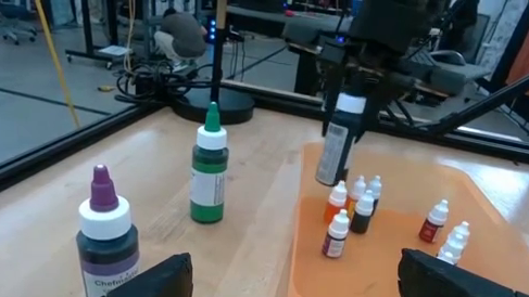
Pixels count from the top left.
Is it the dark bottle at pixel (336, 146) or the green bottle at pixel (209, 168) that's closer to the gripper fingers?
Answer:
The green bottle — that one's closer.
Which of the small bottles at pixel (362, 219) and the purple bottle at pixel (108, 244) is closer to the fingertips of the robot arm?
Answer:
Closest is the purple bottle.
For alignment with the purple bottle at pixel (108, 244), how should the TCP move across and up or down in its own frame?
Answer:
Move 9.9 cm to the left and 3.9 cm down.
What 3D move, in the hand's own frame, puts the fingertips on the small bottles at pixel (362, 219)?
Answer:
In the gripper's frame, the offset from the fingertips to the small bottles at pixel (362, 219) is 9.5 cm to the right, 9.0 cm down and 24.1 cm forward.
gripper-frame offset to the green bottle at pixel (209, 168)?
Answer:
In gripper coordinates, the offset from the fingertips to the green bottle at pixel (209, 168) is 5.9 cm to the left, 3.1 cm down and 22.4 cm forward.
